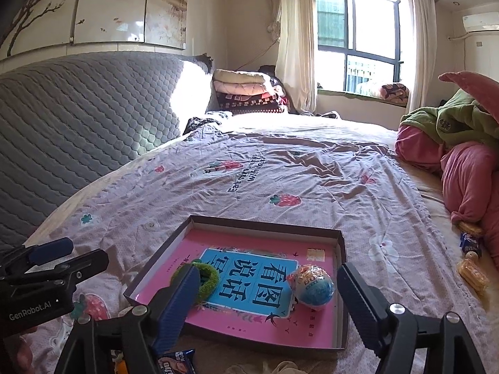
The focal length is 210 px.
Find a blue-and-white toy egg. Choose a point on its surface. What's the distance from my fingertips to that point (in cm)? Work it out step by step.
Where the fingertips would meet: at (271, 267), depth ≈ 12.9 cm
Blue-and-white toy egg: at (312, 287), depth ≈ 24.4 cm
Forward = object depth - fingertip depth = 24.4 - 12.9 = 11.5 cm
Right of the fingertips ≈ 5.0 cm
Down from the fingertips ≈ 5.9 cm
Distance = √(forward² + right² + down²) = √(11.5² + 5.0² + 5.9²) = 13.9 cm
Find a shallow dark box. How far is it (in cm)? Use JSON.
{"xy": [318, 326], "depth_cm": 23.8}
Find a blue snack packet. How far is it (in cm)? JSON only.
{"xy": [178, 372], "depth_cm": 16.8}
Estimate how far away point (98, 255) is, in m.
0.129
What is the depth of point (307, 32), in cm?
187.3
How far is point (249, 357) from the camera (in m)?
0.208
